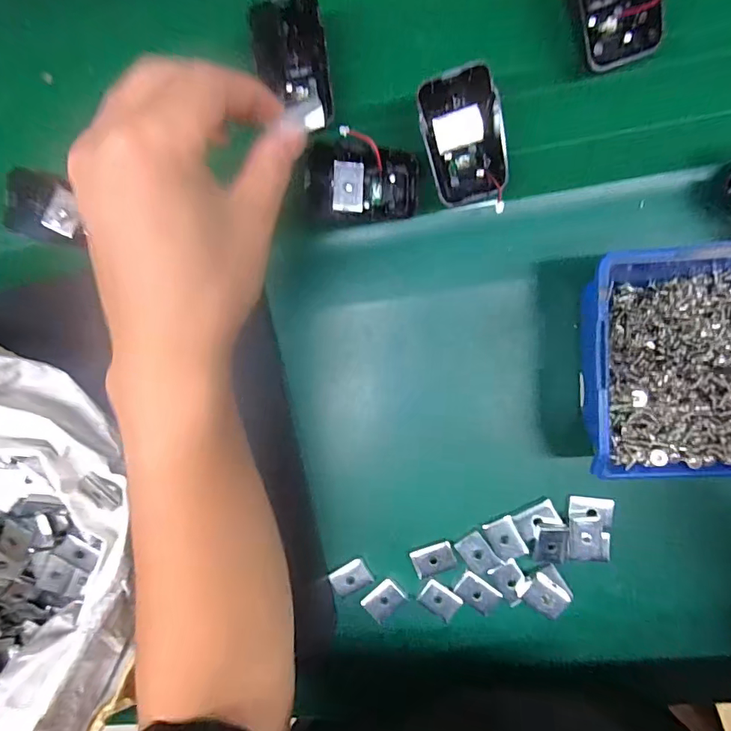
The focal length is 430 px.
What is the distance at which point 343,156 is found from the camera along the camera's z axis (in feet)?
0.867

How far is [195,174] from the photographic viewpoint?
0.154m

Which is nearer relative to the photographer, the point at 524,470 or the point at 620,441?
the point at 620,441

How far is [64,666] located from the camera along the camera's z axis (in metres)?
0.241

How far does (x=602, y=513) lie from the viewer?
27.6cm

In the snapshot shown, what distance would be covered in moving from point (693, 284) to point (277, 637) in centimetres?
30.7

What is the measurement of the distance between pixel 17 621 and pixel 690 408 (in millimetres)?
475

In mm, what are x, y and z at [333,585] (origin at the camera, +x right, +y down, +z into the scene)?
(-22, 155, 300)

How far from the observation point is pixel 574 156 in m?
0.283

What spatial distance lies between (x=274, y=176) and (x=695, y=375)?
242 millimetres

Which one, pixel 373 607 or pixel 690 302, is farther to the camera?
pixel 373 607

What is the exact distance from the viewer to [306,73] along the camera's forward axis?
27.5 centimetres

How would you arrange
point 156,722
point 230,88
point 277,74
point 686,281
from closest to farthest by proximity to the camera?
point 230,88
point 156,722
point 686,281
point 277,74

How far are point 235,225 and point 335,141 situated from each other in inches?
4.77

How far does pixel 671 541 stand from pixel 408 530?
0.567ft

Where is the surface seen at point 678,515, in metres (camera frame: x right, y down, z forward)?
(0.206, 0.098, 0.280)

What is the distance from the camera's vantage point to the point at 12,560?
30.3cm

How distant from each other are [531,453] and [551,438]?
0.017m

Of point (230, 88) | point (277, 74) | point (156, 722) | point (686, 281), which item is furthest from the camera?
point (277, 74)

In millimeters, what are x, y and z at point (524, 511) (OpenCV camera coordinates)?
(106, 98, 285)

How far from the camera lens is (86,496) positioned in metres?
0.269

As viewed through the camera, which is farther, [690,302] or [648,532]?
[648,532]

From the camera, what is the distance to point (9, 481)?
0.281m
